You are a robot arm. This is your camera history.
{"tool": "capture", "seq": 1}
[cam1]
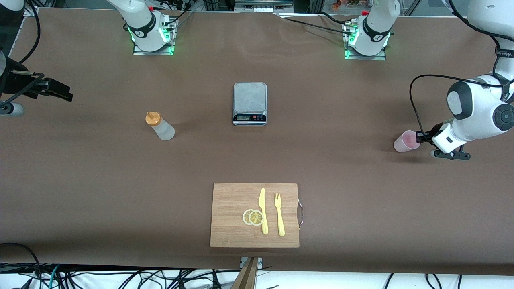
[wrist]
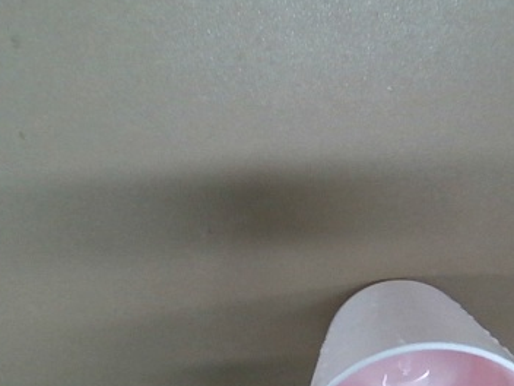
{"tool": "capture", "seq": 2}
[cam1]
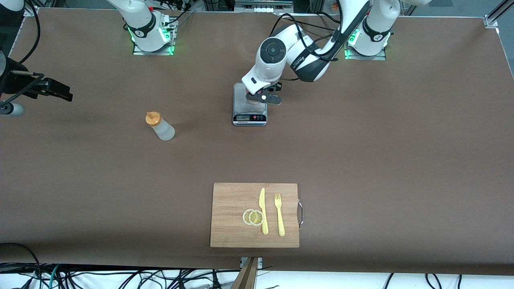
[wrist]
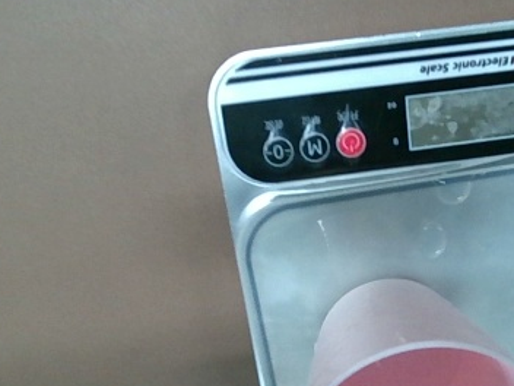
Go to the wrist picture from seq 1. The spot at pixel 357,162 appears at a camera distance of 21 cm.
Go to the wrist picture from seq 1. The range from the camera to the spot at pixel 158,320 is 22 cm.
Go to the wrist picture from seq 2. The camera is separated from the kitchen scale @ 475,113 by 22 cm.
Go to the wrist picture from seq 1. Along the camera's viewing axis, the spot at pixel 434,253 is 21 cm out.
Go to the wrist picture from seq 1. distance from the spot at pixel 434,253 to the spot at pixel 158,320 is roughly 11 cm
